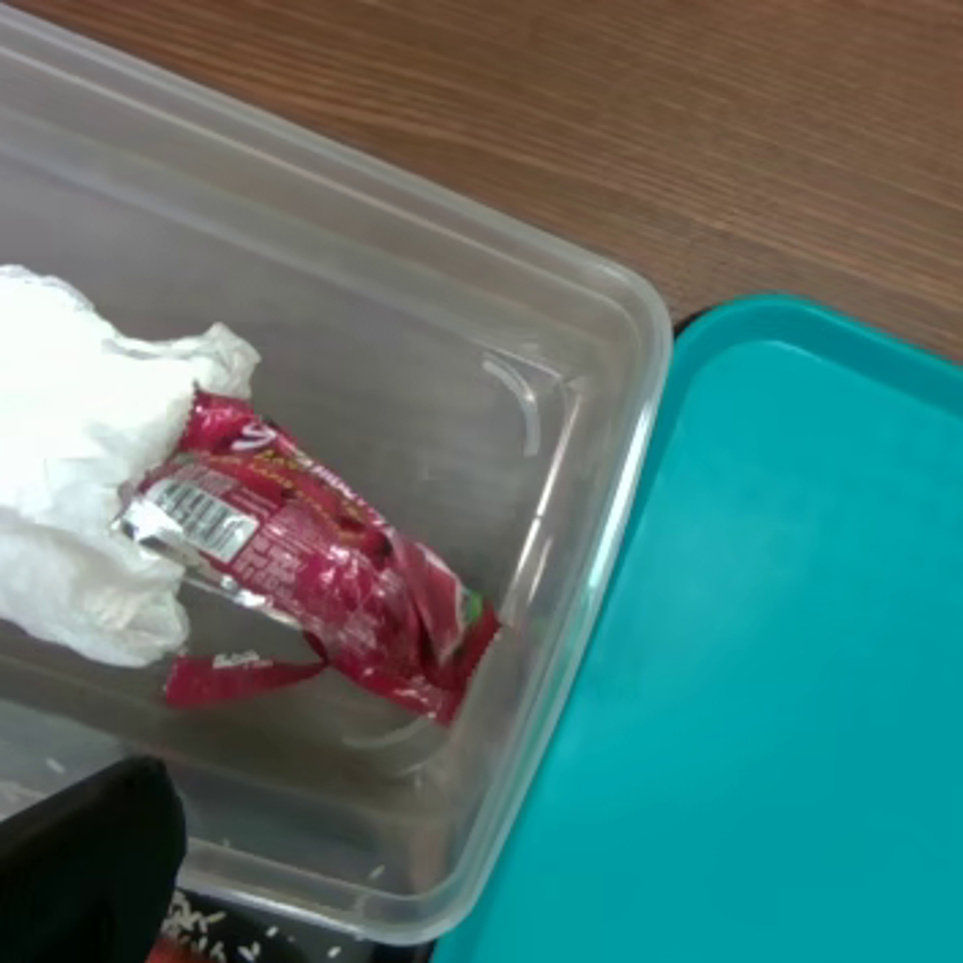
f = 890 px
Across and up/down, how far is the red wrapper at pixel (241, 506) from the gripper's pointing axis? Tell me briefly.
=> The gripper should go 10.3 centimeters left and 4.1 centimeters down.
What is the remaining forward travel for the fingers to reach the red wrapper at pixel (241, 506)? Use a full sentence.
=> Only counting the approach direction, the red wrapper at pixel (241, 506) is forward of the fingertip plane by 15.2 centimeters.
